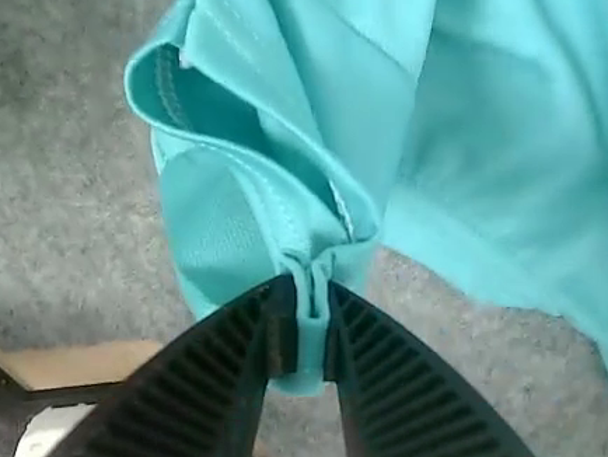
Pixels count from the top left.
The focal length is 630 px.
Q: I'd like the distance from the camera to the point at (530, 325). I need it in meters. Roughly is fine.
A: Its depth is about 0.25m.
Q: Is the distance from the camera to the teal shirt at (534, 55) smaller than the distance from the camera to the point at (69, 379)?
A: Yes
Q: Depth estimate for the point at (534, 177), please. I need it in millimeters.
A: Approximately 221mm.
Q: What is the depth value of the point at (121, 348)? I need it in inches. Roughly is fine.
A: 10in or so.
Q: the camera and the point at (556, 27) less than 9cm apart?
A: No
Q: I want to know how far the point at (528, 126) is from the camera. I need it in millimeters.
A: 214mm.
